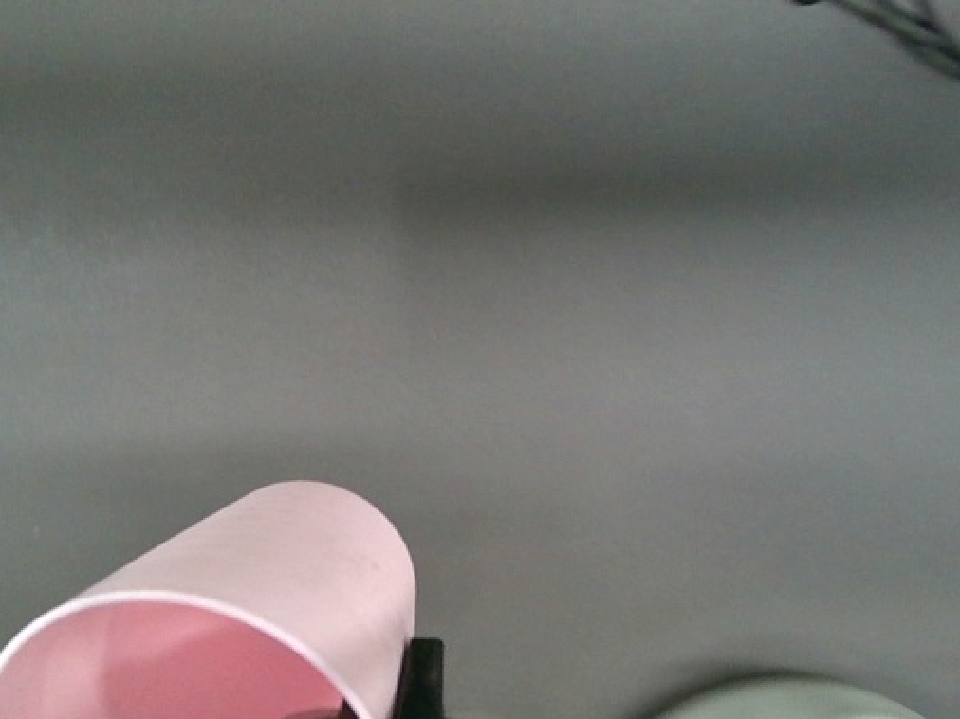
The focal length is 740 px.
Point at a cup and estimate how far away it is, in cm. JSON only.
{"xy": [270, 615], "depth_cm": 13.3}
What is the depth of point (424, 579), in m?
0.449
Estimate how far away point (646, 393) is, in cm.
42.3
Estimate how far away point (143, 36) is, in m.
0.401
